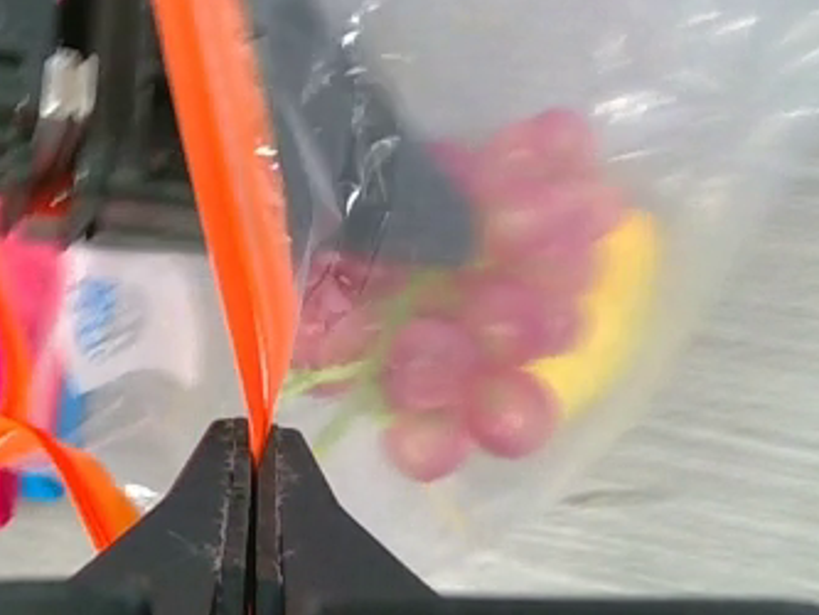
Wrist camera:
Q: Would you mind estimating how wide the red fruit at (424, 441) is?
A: roughly 2.9 centimeters
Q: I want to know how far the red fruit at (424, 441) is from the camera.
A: Roughly 37.0 centimeters.
